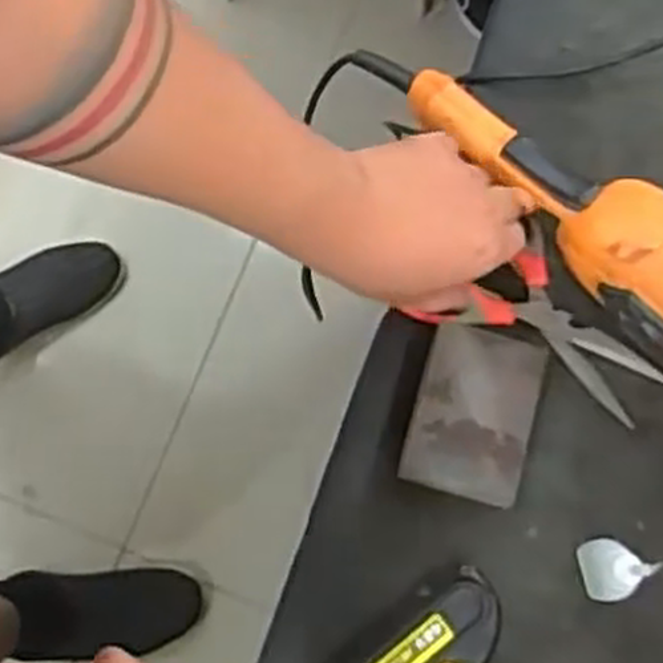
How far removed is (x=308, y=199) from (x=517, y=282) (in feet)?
0.73

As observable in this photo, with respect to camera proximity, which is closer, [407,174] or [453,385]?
[407,174]

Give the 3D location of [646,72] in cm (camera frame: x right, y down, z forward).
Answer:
(21.9, -18.1, 73.0)

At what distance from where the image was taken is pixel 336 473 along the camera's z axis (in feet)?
2.23

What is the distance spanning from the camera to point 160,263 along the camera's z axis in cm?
146.0

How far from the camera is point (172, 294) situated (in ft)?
4.79

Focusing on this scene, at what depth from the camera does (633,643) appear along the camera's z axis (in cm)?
66.0

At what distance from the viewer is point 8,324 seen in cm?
140.6

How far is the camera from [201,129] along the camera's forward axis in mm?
482

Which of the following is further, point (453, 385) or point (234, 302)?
point (234, 302)

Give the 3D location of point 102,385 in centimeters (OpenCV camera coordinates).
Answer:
(-30.6, 7.1, 142.6)

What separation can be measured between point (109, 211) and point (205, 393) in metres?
0.28

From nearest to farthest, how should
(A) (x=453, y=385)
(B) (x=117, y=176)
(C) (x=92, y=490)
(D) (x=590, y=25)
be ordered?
(B) (x=117, y=176)
(A) (x=453, y=385)
(D) (x=590, y=25)
(C) (x=92, y=490)

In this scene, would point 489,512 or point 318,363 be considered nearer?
point 489,512

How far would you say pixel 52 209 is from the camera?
4.726 ft

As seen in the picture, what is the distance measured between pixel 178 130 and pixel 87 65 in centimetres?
7.2

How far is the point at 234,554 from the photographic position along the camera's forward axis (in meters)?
1.39

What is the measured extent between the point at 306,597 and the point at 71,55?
375 mm

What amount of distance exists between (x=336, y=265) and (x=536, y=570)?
23.1 centimetres

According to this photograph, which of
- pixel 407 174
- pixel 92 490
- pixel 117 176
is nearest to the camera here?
pixel 117 176

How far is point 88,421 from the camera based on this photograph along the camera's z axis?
141.3cm

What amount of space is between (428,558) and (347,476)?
0.228ft

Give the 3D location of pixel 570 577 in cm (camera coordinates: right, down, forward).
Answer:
(14.4, 14.7, 66.4)
